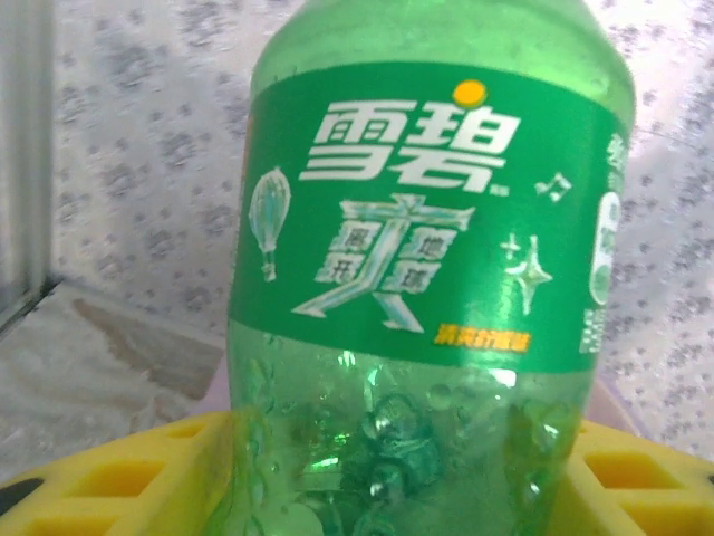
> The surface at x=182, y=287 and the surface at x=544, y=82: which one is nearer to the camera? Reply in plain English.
Comparing the surface at x=182, y=287 with the surface at x=544, y=82, the nearer to the camera is the surface at x=544, y=82.
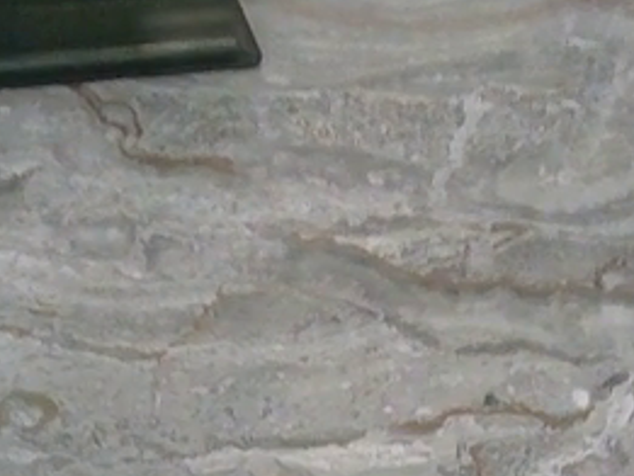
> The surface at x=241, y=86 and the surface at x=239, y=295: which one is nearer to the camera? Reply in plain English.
Comparing the surface at x=241, y=86 with the surface at x=239, y=295, the nearer to the camera is the surface at x=239, y=295.
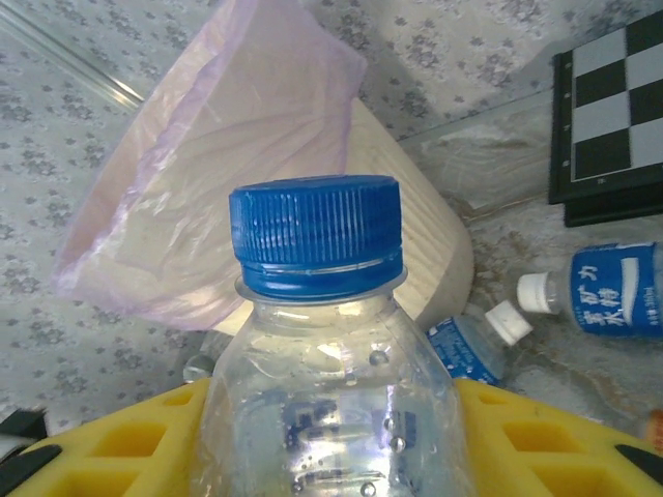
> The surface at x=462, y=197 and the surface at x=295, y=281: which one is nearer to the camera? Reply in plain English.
Comparing the surface at x=462, y=197 with the surface at x=295, y=281, the nearer to the camera is the surface at x=295, y=281.
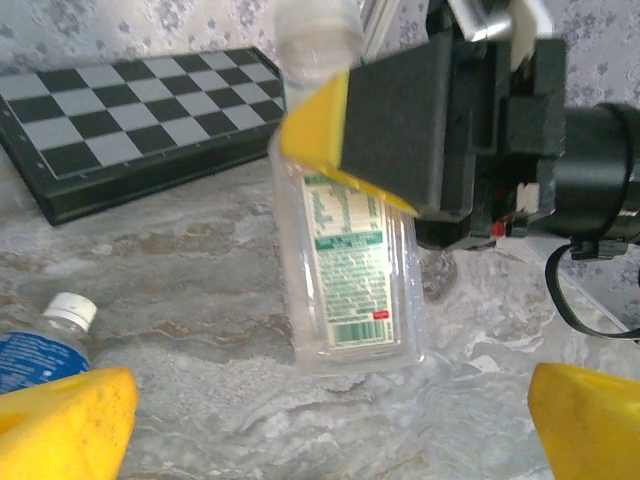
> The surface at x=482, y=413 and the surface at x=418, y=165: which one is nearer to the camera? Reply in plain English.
Comparing the surface at x=482, y=413 with the surface at x=418, y=165, the nearer to the camera is the surface at x=418, y=165.
